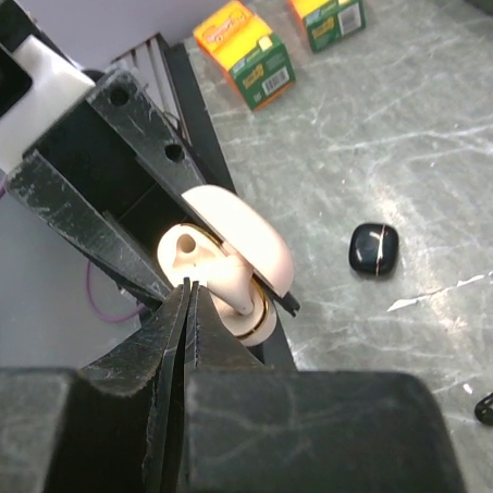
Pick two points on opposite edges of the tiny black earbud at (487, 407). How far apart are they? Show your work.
Real span ≈ 2.5 cm
Edges: (486, 426), (489, 394)
Span in pixels = √((489 - 486)² + (426 - 394)²) = 32 px
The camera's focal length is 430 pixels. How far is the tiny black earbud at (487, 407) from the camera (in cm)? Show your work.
Distance = focal length × real span / span in pixels = 430 × 2.5 / 32 = 33.6 cm
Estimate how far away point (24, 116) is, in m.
0.192
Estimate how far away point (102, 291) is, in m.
0.554
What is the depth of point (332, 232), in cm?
45.9
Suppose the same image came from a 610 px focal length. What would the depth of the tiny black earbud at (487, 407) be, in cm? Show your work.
Distance = focal length × real span / span in pixels = 610 × 2.5 / 32 = 47.7 cm
